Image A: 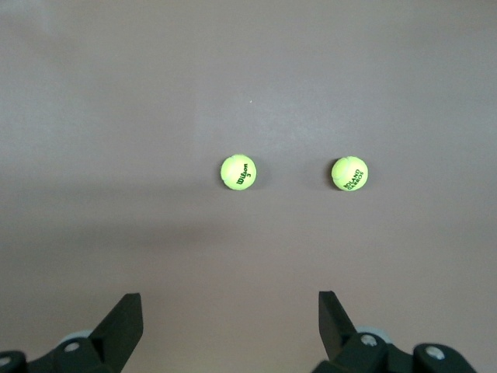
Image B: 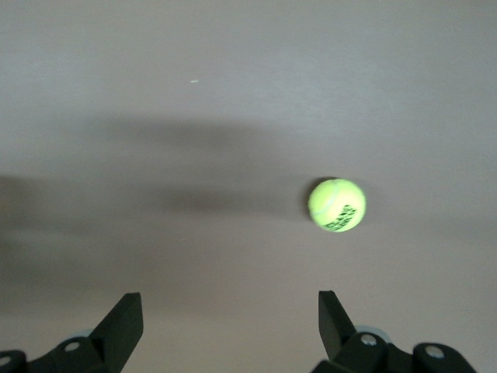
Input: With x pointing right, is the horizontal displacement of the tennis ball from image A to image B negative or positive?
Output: Positive.
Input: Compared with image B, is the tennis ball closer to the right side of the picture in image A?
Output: No.
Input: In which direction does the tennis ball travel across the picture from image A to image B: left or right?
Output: Right.
